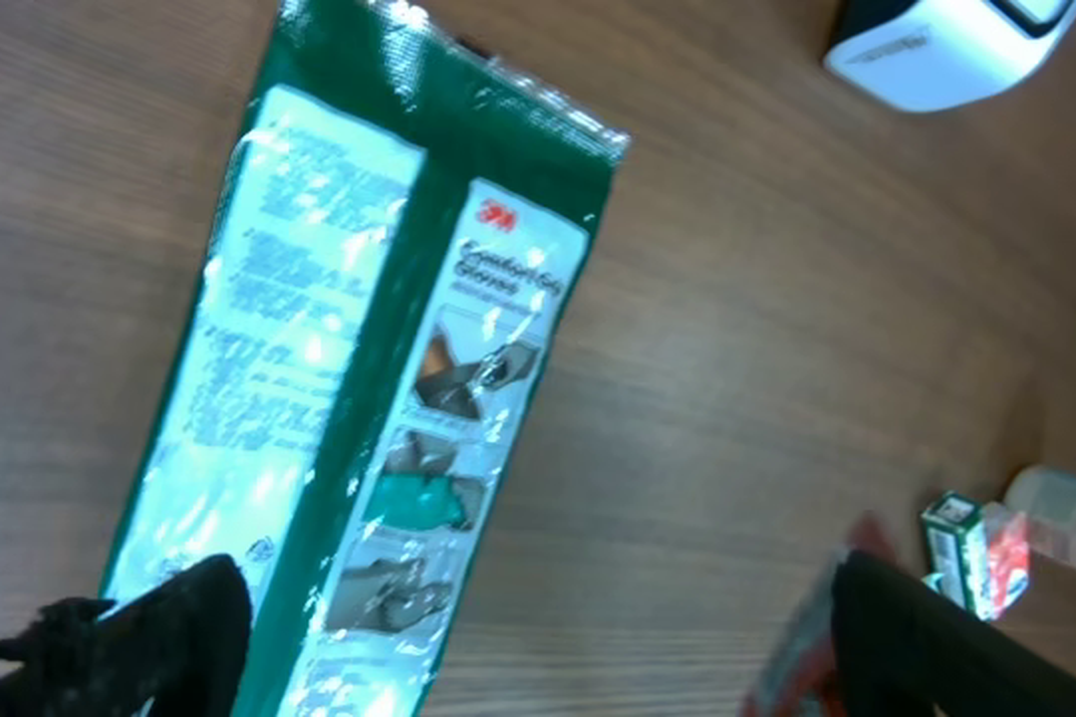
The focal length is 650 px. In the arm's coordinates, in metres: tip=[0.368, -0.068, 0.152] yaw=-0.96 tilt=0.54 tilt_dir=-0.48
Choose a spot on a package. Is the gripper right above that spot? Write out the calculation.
Package: pixel (421, 168)
Going straight down, the gripper lands at: (340, 373)
Offset right in the image ~ 0.031 m
Offset up in the image ~ 0.070 m
Image right, in the arm's axes = (cos(yaw), sin(yaw)) = (cos(-0.96), sin(-0.96)) = (0.574, -0.819)
Image up, in the arm's axes = (-sin(yaw), cos(yaw)) = (0.819, 0.574)
Move = offset right * image right + offset up * image up = 0.031 * (0.574, -0.819) + 0.070 * (0.819, 0.574) = (0.075, 0.015) m
New position = tip + move = (0.368, -0.068) + (0.075, 0.015) = (0.443, -0.053) m
Length of the move = sqrt(0.075**2 + 0.015**2) = 0.076 m
Lined up (within 0.02 m)? 0.076 >= 0.02, so no
